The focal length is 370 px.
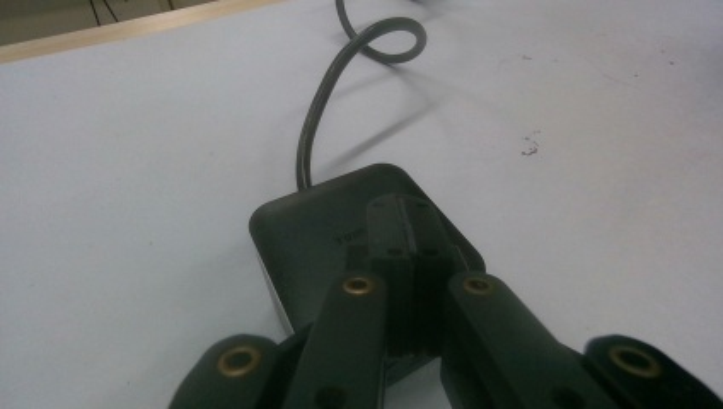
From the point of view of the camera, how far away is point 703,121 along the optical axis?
0.262m

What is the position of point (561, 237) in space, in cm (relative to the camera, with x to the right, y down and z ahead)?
(10.3, 1.7, 19.0)

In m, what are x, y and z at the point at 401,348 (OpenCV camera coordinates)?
(0.009, 0.031, 0.081)

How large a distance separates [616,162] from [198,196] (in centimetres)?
25.2

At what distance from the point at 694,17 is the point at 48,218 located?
0.575m

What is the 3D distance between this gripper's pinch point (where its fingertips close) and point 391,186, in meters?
0.013

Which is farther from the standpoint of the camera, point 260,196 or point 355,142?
point 355,142

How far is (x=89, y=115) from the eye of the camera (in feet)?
0.817

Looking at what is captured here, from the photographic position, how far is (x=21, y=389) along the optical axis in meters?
0.140

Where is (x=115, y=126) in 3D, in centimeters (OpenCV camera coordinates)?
(-16.2, -5.1, 24.2)

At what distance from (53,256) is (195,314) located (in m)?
0.082

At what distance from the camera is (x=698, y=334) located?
0.157m

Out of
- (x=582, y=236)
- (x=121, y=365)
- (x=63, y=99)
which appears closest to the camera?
(x=121, y=365)

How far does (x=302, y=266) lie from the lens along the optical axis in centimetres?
9.0

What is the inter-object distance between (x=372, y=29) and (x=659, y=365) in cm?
19.3

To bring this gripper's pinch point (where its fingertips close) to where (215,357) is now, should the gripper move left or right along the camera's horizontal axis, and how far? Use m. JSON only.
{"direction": "left", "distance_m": 0.033}

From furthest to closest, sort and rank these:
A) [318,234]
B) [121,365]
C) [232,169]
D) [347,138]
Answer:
[347,138] → [232,169] → [121,365] → [318,234]

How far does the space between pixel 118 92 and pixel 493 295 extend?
0.299 m

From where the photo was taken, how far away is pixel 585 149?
23.8 centimetres

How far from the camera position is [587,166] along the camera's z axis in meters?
0.228

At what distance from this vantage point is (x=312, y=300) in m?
0.084

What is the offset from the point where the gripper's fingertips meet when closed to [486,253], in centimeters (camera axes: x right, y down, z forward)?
(5.2, 1.6, 6.9)

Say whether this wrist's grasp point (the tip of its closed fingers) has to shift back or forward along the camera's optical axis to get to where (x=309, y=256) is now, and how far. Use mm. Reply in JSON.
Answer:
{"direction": "back", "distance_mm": 22}

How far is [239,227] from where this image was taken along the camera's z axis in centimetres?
19.0

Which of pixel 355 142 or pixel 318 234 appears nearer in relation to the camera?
pixel 318 234

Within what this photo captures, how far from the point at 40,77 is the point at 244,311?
0.265 m

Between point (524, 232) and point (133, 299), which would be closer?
point (133, 299)
